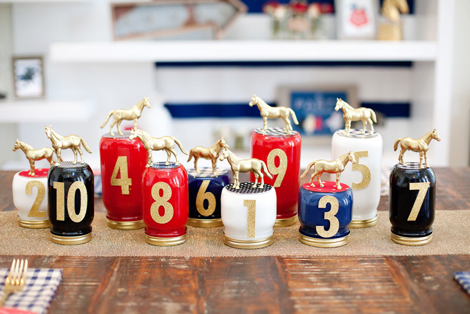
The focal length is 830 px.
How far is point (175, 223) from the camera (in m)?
1.40
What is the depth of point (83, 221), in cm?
141.1
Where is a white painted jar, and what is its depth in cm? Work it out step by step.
Position in the image: (361, 172)
Opposite edges: (356, 129), (368, 226)
Size in pixels = sqrt((368 - 356)**2 + (226 - 129)**2) = 98 px
Real size ~ 17.7 cm
Depth = focal length * real size / size in pixels = 830 * 17.7 / 98 = 149.9 cm
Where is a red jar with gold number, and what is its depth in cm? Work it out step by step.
Position in the image: (279, 169)
Opposite edges: (272, 127), (291, 224)
Size in pixels = sqrt((291 - 272)**2 + (224 - 127)**2) = 99 px
Real size ~ 17.7 cm
Depth = focal length * real size / size in pixels = 830 * 17.7 / 99 = 148.4 cm
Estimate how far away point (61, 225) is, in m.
1.41
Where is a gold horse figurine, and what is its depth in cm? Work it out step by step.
Position in the image: (157, 145)
Opposite edges: (130, 134), (187, 154)
Size in pixels = sqrt((187 - 130)**2 + (154 - 134)**2) = 60 px
Real size ~ 10.2 cm
Depth = focal length * real size / size in pixels = 830 * 10.2 / 60 = 141.1 cm
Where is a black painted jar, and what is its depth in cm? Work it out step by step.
Position in the image: (71, 203)
Opposite edges: (70, 161), (71, 244)
Size in pixels = sqrt((71 - 70)**2 + (244 - 161)**2) = 83 px
Real size ~ 13.9 cm
Depth = focal length * real size / size in pixels = 830 * 13.9 / 83 = 139.0 cm
